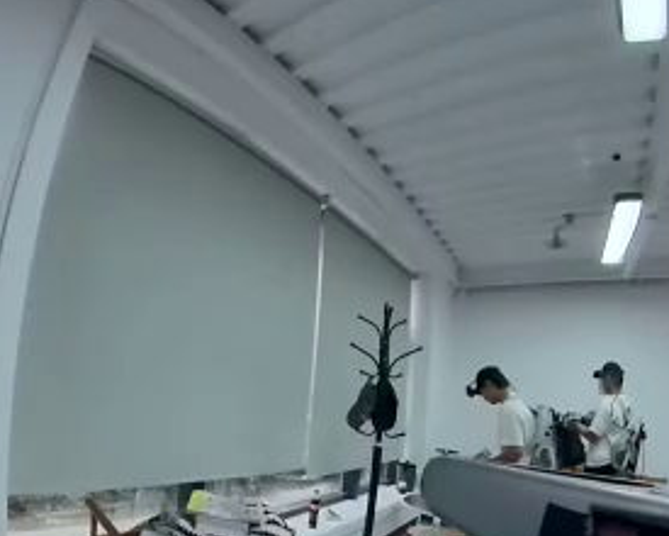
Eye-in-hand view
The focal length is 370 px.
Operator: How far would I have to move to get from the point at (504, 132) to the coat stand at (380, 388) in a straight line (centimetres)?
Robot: approx. 186.8 centimetres
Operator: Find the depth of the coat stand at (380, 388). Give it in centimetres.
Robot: approx. 195.9 centimetres
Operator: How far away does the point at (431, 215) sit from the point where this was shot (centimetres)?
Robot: approx. 364.0 centimetres
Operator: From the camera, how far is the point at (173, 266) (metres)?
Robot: approx. 1.505 metres
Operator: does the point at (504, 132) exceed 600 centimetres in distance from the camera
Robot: nope
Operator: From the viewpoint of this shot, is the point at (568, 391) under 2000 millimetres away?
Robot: nope
